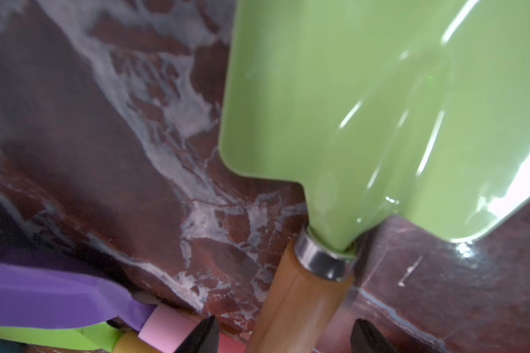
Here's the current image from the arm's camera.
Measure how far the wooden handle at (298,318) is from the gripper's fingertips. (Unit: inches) 1.2in
